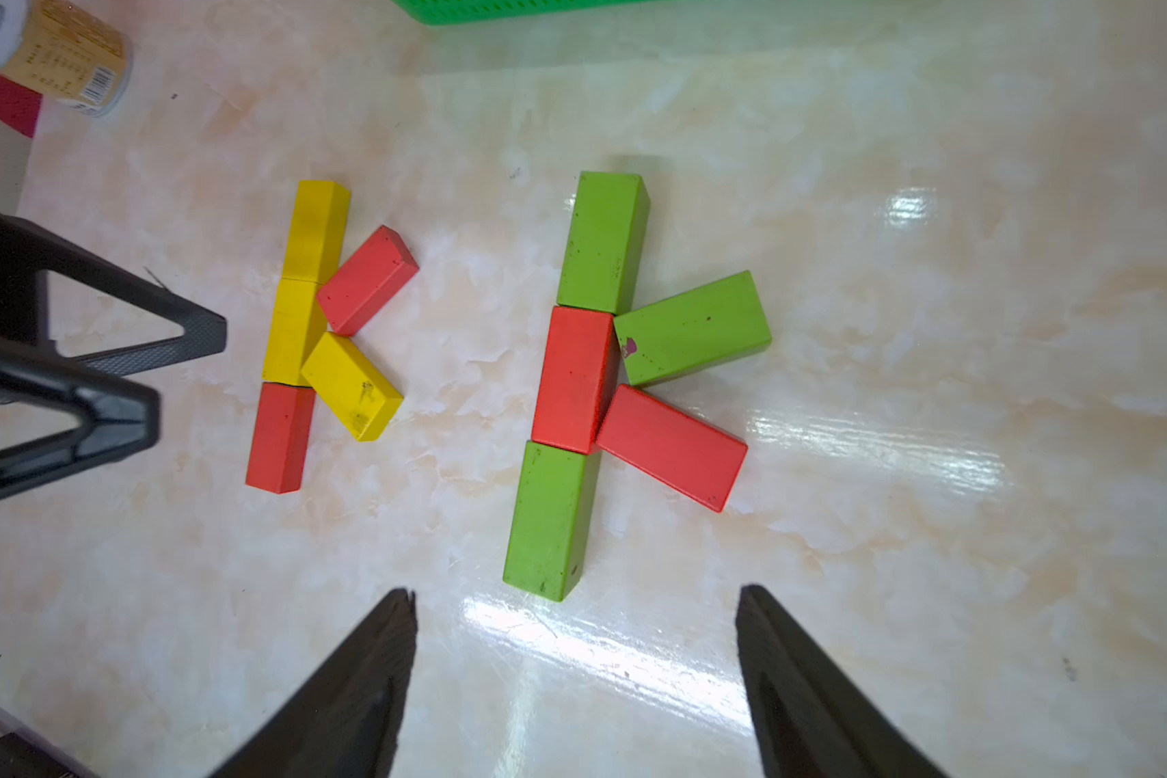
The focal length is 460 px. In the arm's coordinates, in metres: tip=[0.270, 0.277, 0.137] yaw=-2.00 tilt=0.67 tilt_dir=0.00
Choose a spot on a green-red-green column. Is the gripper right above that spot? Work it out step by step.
Green-red-green column: pixel (575, 376)
Going straight down, the gripper lands at: (657, 508)
Offset right in the image ≈ -0.030 m
Offset up in the image ≈ 0.057 m
Image right, in the arm's axes = (cos(yaw), sin(yaw)) = (cos(-2.00), sin(-2.00)) = (-0.416, -0.909)
Image up, in the arm's axes = (-sin(yaw), cos(yaw)) = (0.909, -0.416)
Move = offset right * image right + offset up * image up = -0.030 * (-0.416, -0.909) + 0.057 * (0.909, -0.416) = (0.064, 0.004) m
Target = tip + move = (0.270, 0.277) + (0.064, 0.004) = (0.334, 0.281) m
Distance to move = sqrt(0.064^2 + 0.004^2) = 0.064 m
Lined up (within 0.02 m)? 0.064 >= 0.02, so no
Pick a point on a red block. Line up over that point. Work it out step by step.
Red block: pixel (671, 448)
Going straight down, the gripper lands at: (657, 508)
Offset right in the image ≈ 0.010 m
Offset up in the image ≈ 0.028 m
Image right, in the arm's axes = (cos(yaw), sin(yaw)) = (cos(-2.00), sin(-2.00)) = (-0.416, -0.909)
Image up, in the arm's axes = (-sin(yaw), cos(yaw)) = (0.909, -0.416)
Move = offset right * image right + offset up * image up = 0.010 * (-0.416, -0.909) + 0.028 * (0.909, -0.416) = (0.021, -0.021) m
Target = tip + move = (0.270, 0.277) + (0.021, -0.021) = (0.291, 0.256) m
Distance to move = sqrt(0.021^2 + (-0.021)^2) = 0.030 m
Lined up before the move (within 0.02 m)? 0.030 >= 0.02, so no
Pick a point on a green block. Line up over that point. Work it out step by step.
Green block: pixel (692, 328)
Going straight down, the gripper lands at: (657, 508)
Offset right in the image ≈ 0.020 m
Offset up in the image ≈ 0.074 m
Image right, in the arm's axes = (cos(yaw), sin(yaw)) = (cos(-2.00), sin(-2.00)) = (-0.416, -0.909)
Image up, in the arm's axes = (-sin(yaw), cos(yaw)) = (0.909, -0.416)
Move = offset right * image right + offset up * image up = 0.020 * (-0.416, -0.909) + 0.074 * (0.909, -0.416) = (0.059, -0.049) m
Target = tip + move = (0.270, 0.277) + (0.059, -0.049) = (0.329, 0.228) m
Distance to move = sqrt(0.059^2 + (-0.049)^2) = 0.077 m
Lined up before the move (within 0.02 m)? 0.077 >= 0.02, so no
